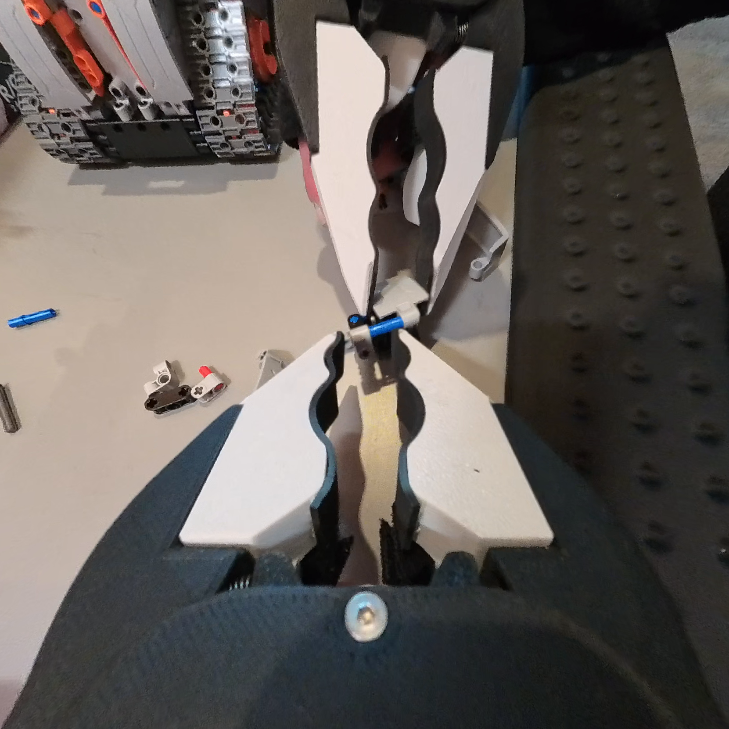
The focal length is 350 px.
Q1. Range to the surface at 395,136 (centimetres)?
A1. ~18.3 cm

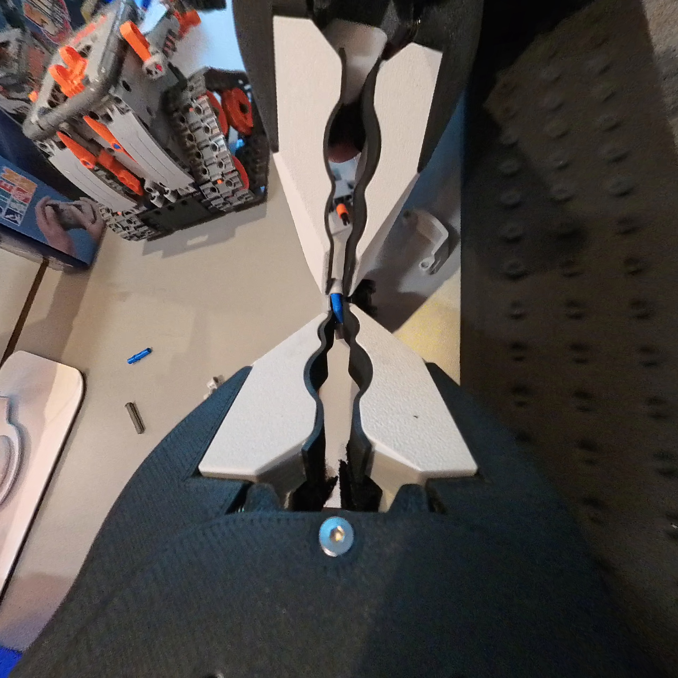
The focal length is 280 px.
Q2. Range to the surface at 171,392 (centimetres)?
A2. ~23.7 cm

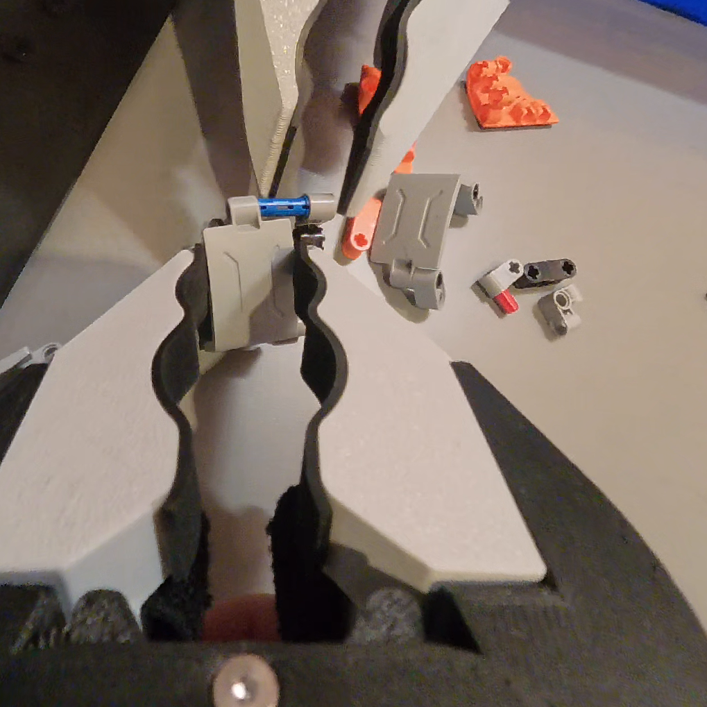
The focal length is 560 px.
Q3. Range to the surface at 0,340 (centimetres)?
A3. ~14.1 cm

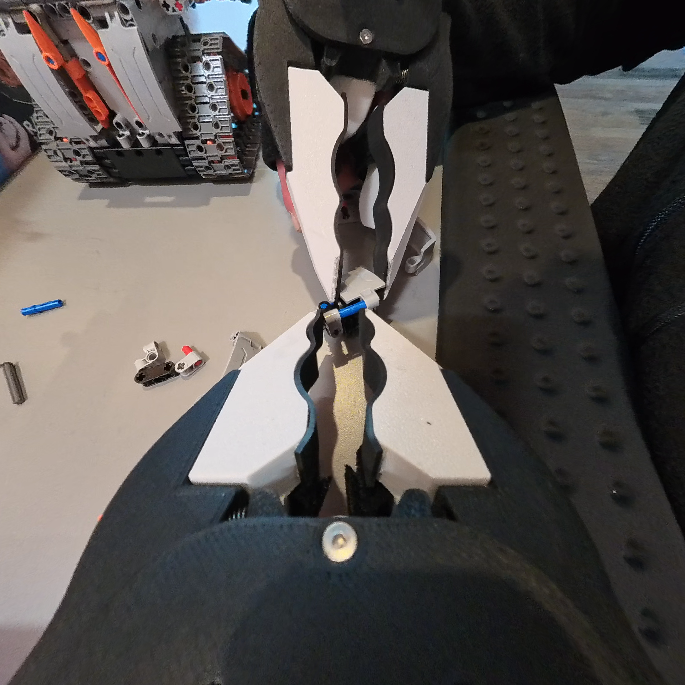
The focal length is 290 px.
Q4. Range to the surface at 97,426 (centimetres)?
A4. ~16.5 cm

